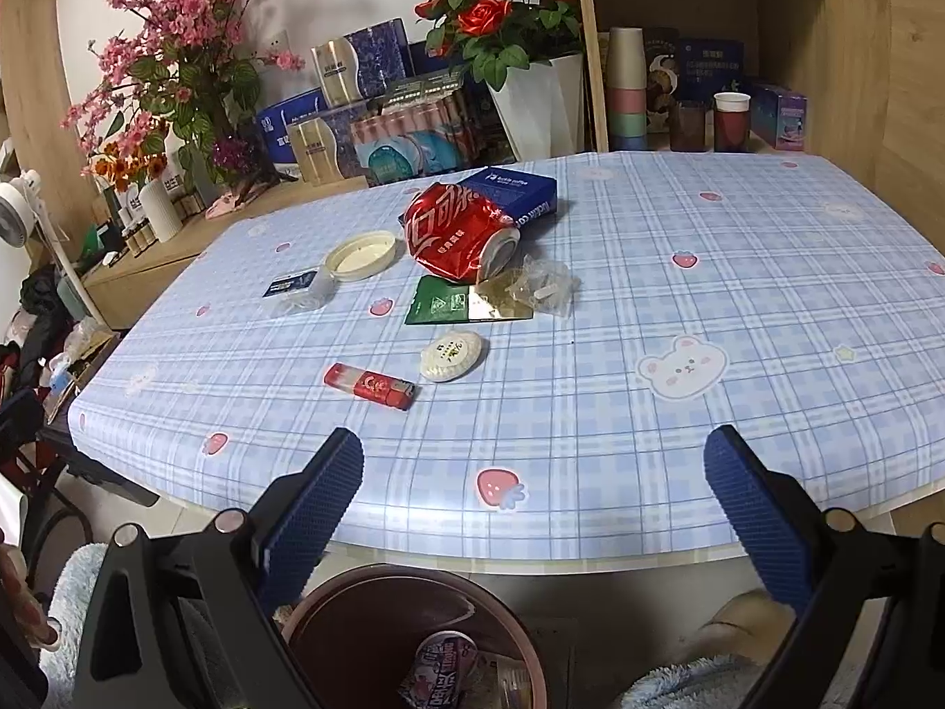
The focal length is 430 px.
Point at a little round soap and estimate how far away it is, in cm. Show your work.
Position in the image: (452, 348)
Edges: (420, 373), (483, 339)
Apparent size = sqrt((483 - 420)^2 + (373 - 339)^2) = 72 px
Real size: about 5.5 cm
Distance from the camera = focal length * real size / apparent size = 430 * 5.5 / 72 = 32.8 cm
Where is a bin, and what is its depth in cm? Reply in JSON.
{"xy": [327, 604], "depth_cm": 31.4}
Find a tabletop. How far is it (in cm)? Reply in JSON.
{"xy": [743, 300], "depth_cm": 33.8}
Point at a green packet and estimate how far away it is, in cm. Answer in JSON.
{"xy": [442, 303], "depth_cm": 36.3}
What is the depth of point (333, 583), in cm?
32.1
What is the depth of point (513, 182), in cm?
49.1
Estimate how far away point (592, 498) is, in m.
0.225
